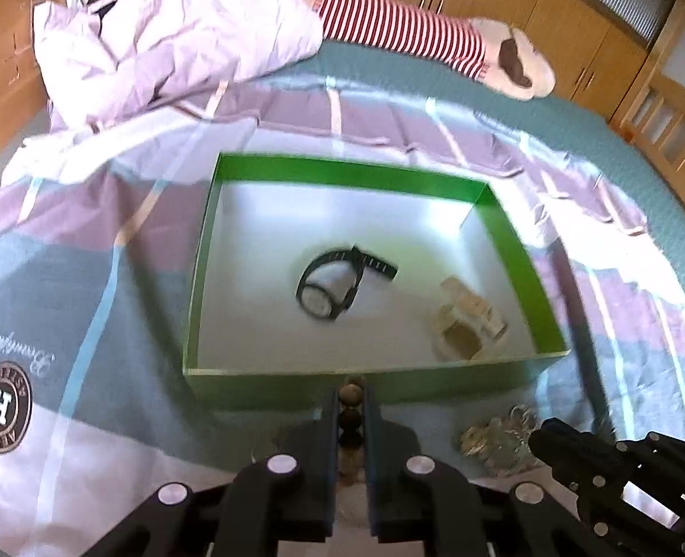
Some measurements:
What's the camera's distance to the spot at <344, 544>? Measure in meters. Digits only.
0.188

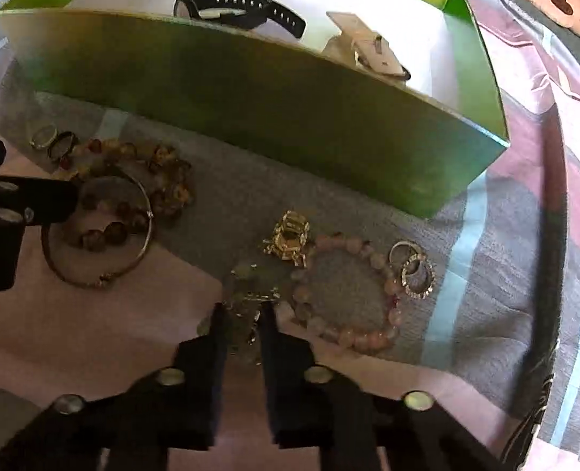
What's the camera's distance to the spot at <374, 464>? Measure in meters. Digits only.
0.052

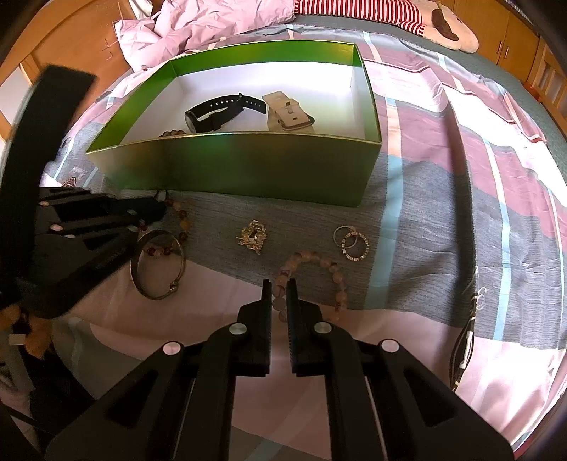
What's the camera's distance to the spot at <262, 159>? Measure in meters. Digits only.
0.138

